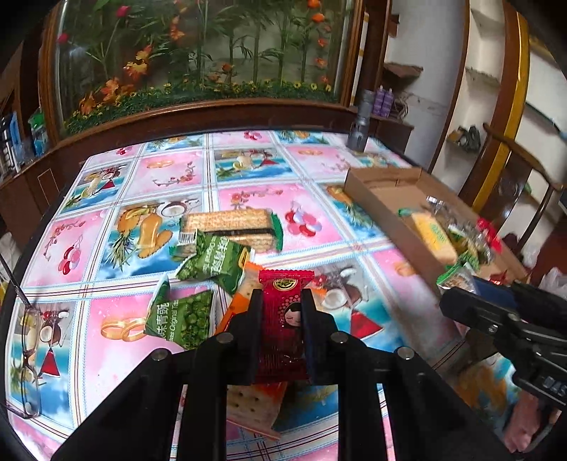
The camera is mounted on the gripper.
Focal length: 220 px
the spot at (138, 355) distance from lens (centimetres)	12
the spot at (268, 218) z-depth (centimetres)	22
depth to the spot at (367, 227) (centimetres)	26
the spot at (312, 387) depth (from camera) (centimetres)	12
